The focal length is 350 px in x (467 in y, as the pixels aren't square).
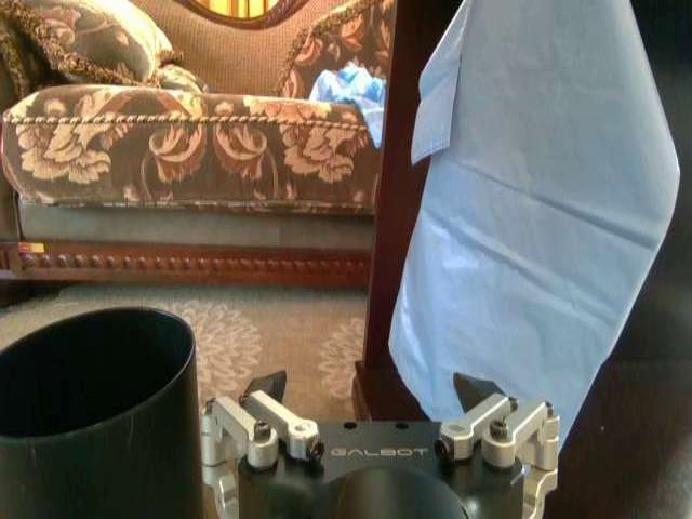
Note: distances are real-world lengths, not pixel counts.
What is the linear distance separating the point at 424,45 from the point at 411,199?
0.682 ft

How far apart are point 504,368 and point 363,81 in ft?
3.94

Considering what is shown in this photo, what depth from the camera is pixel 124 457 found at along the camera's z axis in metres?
0.37

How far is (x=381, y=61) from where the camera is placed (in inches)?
60.27

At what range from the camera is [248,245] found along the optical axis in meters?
1.03

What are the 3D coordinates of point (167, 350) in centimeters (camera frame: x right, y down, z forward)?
(-28.2, 9.8, 54.1)

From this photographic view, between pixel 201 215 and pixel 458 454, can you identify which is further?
pixel 201 215

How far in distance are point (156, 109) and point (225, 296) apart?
1.503ft

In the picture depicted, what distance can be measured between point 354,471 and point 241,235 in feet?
3.14

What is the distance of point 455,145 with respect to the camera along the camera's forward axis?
335 mm

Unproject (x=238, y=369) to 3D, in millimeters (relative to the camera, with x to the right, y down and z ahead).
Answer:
(-276, 193, 874)

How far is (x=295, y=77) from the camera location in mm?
1463

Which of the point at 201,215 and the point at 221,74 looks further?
the point at 221,74

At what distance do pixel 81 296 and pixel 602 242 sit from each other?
1.27 meters

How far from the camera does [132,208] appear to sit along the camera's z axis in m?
0.93

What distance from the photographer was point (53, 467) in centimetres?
34.5

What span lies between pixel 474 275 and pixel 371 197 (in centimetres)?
65.9

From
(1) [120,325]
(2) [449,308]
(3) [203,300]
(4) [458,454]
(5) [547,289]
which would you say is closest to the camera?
(4) [458,454]

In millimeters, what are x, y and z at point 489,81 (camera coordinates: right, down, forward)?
(122, -121, 306)

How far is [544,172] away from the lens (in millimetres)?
295

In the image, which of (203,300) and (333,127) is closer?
(333,127)

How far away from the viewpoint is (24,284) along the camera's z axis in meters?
1.03

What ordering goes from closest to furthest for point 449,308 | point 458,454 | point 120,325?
point 458,454 < point 449,308 < point 120,325
